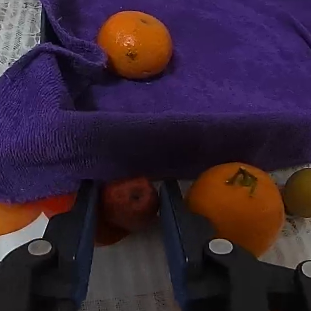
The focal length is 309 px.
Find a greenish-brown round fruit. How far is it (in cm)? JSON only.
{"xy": [308, 192], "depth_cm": 13.0}
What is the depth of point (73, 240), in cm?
8.3
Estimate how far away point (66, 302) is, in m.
0.07
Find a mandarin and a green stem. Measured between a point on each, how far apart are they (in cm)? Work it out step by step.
Mandarin: at (134, 44), depth ≈ 15.7 cm
Green stem: at (241, 179), depth ≈ 11.0 cm
Difference across the image ≈ 7.2 cm
Depth difference = 15.7 - 11.0 = 4.7 cm
Total distance = √(difference across the image² + depth difference²) = √(7.2² + 4.7²) = 8.6 cm
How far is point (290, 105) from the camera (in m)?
0.19
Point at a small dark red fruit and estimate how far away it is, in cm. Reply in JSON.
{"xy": [130, 202], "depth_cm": 11.5}
